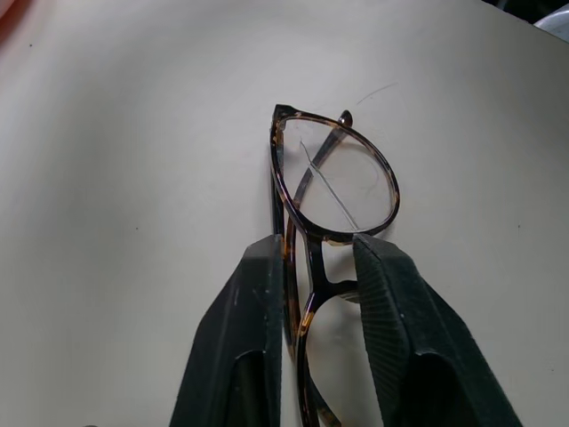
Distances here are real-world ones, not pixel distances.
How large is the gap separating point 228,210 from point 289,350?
54 millimetres

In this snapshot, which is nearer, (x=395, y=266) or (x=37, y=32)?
(x=395, y=266)

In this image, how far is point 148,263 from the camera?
0.424 ft

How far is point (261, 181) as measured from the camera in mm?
134

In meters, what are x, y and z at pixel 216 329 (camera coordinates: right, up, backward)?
(-0.012, -0.021, -0.065)

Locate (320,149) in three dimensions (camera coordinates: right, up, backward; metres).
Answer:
(0.014, 0.025, -0.137)

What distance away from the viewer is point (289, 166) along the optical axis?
13.7cm

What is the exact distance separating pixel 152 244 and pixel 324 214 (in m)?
0.065

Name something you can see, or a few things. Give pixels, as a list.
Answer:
- glasses (331,192)

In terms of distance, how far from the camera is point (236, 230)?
5.04 inches

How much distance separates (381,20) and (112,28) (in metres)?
0.142

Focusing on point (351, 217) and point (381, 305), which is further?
point (351, 217)

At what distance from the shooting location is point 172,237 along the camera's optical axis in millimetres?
132

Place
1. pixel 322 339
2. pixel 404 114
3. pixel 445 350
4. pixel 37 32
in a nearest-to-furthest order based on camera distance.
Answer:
pixel 445 350, pixel 322 339, pixel 404 114, pixel 37 32

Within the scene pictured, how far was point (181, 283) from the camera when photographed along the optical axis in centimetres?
12.3

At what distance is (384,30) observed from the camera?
151 millimetres

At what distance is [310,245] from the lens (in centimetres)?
10.9
